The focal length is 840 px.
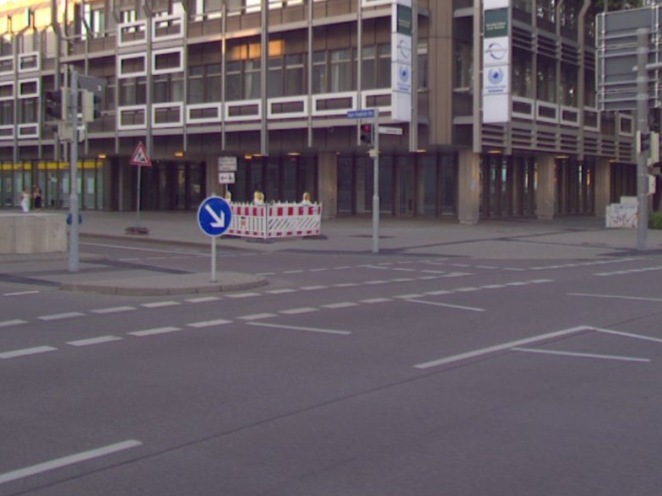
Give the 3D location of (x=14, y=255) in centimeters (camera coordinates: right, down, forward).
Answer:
(-667, 13, 1804)

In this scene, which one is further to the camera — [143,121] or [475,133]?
[143,121]

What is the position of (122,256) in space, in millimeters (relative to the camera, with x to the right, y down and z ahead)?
(-4884, 181, 19921)

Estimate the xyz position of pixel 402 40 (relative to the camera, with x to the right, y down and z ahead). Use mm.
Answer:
(2593, -7280, 29931)

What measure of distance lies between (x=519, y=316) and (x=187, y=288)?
4.84 m

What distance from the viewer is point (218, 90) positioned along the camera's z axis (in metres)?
43.2

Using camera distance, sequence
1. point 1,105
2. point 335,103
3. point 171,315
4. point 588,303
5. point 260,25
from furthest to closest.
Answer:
point 1,105, point 260,25, point 335,103, point 588,303, point 171,315

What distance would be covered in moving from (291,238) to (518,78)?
16943 millimetres

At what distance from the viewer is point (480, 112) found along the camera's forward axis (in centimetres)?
3106

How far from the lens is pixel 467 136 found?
107 feet

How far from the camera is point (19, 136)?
51351 millimetres

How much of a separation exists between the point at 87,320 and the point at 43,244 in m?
9.52

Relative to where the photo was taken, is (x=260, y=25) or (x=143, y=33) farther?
(x=143, y=33)

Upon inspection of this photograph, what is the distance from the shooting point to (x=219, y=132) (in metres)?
37.2

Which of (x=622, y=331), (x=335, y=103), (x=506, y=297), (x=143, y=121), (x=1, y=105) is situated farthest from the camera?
(x=1, y=105)

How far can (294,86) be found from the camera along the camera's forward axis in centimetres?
4050

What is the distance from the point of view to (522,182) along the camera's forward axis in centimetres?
4364

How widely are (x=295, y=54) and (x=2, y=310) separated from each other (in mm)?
26889

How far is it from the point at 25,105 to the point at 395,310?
164ft

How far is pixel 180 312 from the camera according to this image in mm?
10438

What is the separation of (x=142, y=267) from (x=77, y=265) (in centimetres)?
134

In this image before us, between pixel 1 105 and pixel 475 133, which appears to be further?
pixel 1 105

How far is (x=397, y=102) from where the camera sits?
2982 centimetres
